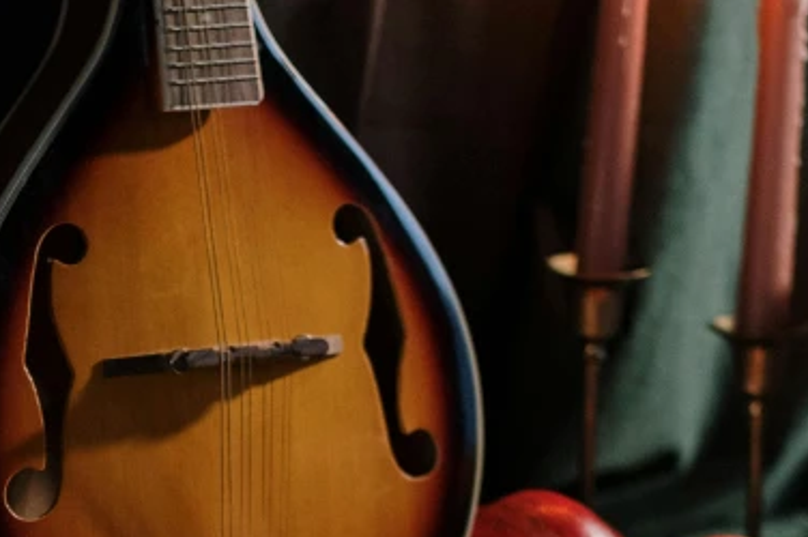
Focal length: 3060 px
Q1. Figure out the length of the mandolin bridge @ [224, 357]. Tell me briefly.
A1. In real life, the mandolin bridge @ [224, 357] is about 0.11m long.

